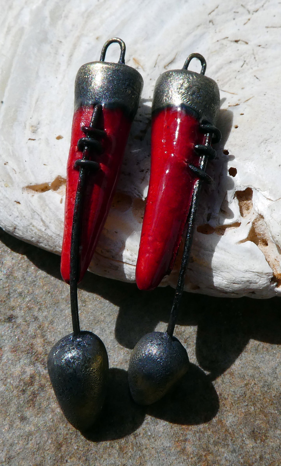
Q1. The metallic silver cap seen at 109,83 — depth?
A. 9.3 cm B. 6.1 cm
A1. A

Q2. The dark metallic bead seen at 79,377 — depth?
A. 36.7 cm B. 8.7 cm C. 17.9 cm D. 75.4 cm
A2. B

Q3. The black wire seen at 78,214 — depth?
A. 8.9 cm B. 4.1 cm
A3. A

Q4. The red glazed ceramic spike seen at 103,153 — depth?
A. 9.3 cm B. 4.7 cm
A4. A

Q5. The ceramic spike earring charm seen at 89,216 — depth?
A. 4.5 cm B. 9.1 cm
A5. B

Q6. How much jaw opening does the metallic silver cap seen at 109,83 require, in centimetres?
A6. 1.1 cm

